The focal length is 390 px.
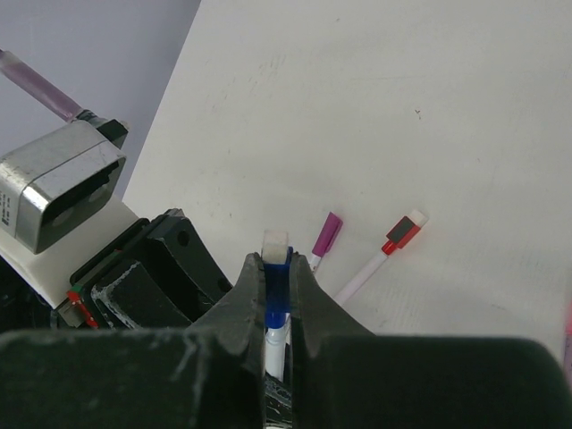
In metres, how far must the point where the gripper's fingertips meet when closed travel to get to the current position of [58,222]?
0.09

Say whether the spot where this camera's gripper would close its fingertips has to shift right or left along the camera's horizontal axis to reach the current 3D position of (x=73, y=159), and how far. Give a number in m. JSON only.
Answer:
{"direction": "left", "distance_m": 0.080}

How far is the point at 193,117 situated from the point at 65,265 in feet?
1.54

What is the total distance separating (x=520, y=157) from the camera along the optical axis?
285 millimetres

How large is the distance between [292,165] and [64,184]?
0.31 metres

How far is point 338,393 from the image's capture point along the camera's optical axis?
0.03 meters

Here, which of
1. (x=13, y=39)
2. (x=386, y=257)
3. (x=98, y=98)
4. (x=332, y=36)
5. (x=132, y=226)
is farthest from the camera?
(x=98, y=98)

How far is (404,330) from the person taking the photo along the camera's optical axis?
30.0 centimetres

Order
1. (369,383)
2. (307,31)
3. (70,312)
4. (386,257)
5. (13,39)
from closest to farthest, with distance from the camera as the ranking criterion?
(369,383), (70,312), (386,257), (307,31), (13,39)

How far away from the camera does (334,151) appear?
401 mm

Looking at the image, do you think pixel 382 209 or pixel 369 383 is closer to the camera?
pixel 369 383

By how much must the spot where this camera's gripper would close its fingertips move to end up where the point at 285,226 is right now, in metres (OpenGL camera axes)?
(0.001, 0.006, -0.263)

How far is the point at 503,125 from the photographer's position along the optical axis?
0.30 meters

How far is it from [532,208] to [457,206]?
51 millimetres

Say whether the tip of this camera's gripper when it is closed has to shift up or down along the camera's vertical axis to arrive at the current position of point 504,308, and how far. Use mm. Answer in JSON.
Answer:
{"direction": "down", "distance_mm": 45}

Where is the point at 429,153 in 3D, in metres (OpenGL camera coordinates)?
(0.123, 0.053, -0.332)

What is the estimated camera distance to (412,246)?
317mm

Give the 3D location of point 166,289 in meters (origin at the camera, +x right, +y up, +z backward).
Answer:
(-0.059, -0.037, -0.191)

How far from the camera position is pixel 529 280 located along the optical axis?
0.846ft

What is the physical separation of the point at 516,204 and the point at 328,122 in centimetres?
20.7

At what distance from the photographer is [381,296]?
320mm

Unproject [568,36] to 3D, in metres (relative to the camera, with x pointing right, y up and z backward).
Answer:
(0.213, 0.134, -0.289)

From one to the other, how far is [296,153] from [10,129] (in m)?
0.48

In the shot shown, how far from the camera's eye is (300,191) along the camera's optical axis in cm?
41.4

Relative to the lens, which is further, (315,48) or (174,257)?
(315,48)

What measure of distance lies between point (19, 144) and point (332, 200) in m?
0.54

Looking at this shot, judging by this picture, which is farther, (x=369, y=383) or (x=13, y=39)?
(x=13, y=39)
